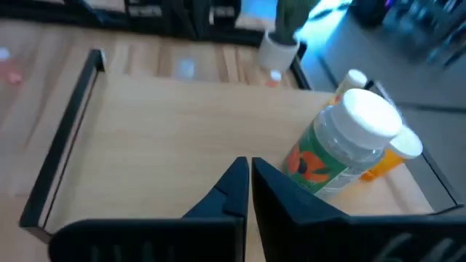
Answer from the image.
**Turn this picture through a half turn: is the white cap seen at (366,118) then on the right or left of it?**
left

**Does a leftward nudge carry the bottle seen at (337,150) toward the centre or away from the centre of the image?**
toward the centre

